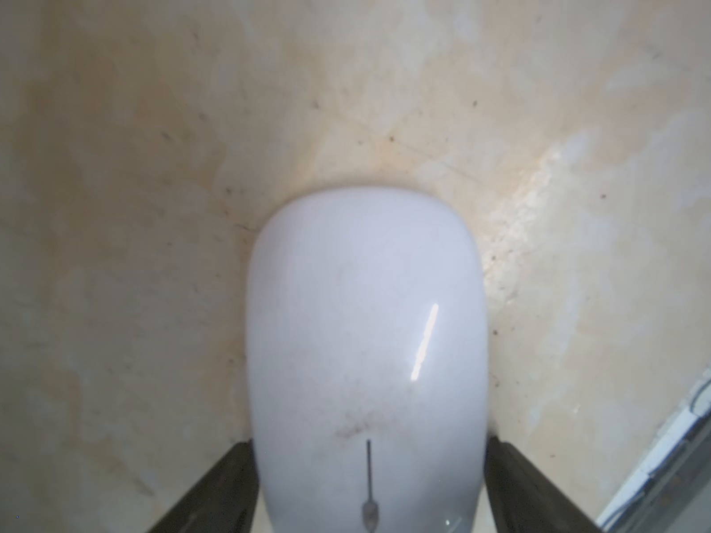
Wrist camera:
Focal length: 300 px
To line the gripper up with the glossy white oval mouse at pixel [375, 406], it needs to move 3 mm to the right.
Viewed through the wrist-mounted camera, the glossy white oval mouse at pixel [375, 406] is displaced vertically from the gripper's boresight by 31 mm up.
